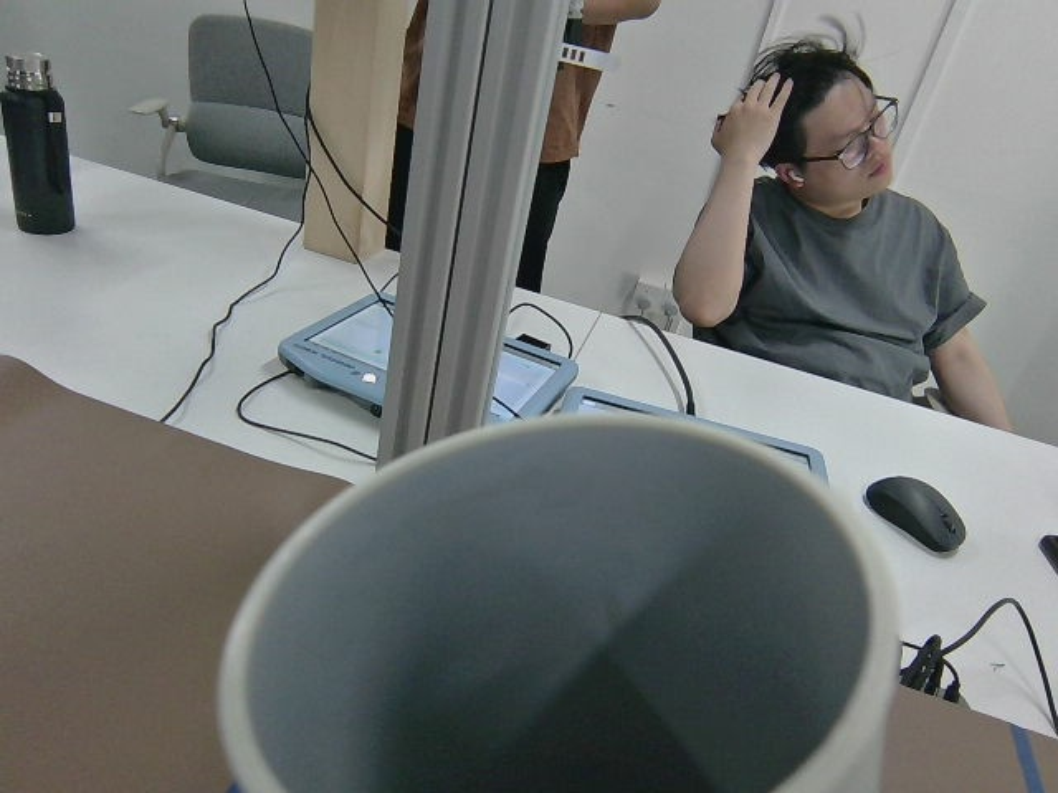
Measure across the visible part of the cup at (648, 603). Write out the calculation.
Real span ≈ 7.9 cm
Edge pixels: (243, 603), (891, 603)
Apparent span = 891 - 243 = 648 px
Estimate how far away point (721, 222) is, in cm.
117.7
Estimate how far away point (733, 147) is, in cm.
114.7
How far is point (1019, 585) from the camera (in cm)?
78.1
